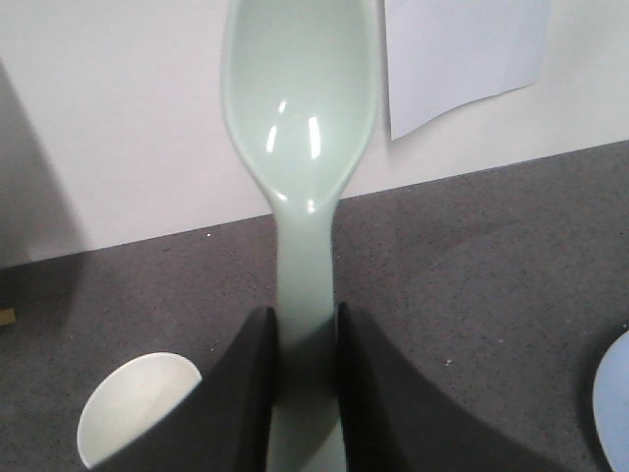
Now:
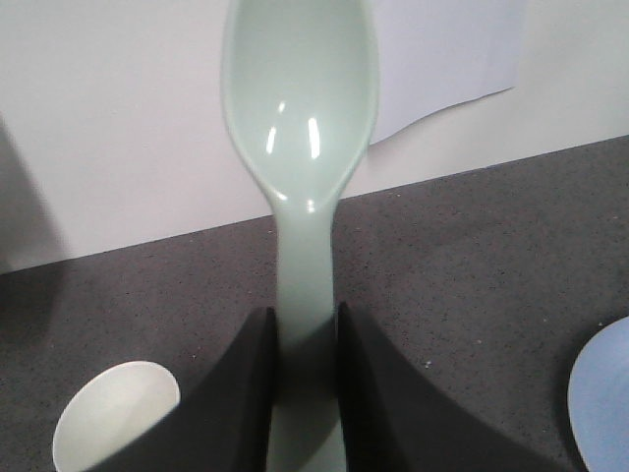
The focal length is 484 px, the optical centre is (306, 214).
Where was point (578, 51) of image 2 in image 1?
[604, 49]
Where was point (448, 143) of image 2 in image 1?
[469, 140]
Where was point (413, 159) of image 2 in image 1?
[433, 156]
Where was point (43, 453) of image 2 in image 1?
[63, 442]
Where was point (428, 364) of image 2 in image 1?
[448, 362]
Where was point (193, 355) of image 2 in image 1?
[211, 348]
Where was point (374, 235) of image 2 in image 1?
[393, 232]
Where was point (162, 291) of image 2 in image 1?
[180, 284]
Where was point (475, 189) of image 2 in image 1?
[495, 187]
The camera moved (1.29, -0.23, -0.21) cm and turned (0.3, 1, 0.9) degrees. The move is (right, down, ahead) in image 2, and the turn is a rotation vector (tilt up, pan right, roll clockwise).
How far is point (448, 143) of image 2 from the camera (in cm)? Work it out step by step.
Match in image 1: (469, 140)
Lens distortion: small
Corrected for the turn = (469, 140) rotated by (-0.3, -1, -0.9) degrees = (458, 141)
Shift in x = 458 - 448 = 10 px
Pixels from centre = 458 - 306 = 152 px
Depth = (focal length × move right - pixels from centre × move ahead) / shift = (484 × 1.29 - 152 × (-0.21)) / 10 = (624.36 - (-31.92)) / 10 = 656.28 / 10 = 65.6 cm
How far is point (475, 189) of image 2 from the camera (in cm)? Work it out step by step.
Match in image 1: (495, 187)
Lens distortion: small
Corrected for the turn = (495, 187) rotated by (-0.3, -1, -0.9) degrees = (485, 187)
Shift in x = 485 - 475 = 10 px
Pixels from centre = 485 - 306 = 179 px
Depth = (focal length × move right - pixels from centre × move ahead) / shift = (484 × 1.29 - 179 × (-0.21)) / 10 = (624.36 - (-37.59)) / 10 = 661.95 / 10 = 66.2 cm
